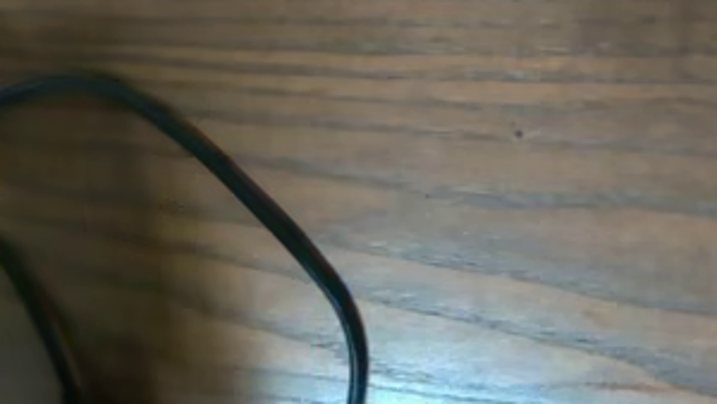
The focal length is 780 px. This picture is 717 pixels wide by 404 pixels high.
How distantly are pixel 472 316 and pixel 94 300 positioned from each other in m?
0.118

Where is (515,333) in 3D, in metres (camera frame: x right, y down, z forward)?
(0.042, 0.036, 0.207)

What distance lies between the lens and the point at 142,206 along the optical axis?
236mm

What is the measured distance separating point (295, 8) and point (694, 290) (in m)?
0.129

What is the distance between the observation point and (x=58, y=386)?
9.83 inches

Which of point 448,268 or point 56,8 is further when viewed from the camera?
point 56,8

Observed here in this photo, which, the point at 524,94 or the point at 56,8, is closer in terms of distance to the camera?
the point at 524,94

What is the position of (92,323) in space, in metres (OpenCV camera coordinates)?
(-0.084, 0.039, 0.244)

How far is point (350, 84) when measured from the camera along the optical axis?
0.706 ft

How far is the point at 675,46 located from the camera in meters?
0.191

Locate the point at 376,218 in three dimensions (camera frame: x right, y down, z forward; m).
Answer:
(0.005, 0.005, 0.216)

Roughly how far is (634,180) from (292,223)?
9.3cm

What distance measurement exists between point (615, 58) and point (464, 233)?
0.058 metres

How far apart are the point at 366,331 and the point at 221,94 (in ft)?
0.260

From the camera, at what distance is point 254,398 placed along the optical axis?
23.0 cm

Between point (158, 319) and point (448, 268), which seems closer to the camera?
point (448, 268)

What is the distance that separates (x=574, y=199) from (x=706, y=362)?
0.176 ft

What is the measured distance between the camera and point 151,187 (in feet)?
0.770

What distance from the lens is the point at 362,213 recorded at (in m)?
0.217

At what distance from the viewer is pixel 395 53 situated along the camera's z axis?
211mm

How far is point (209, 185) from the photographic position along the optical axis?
0.229 metres
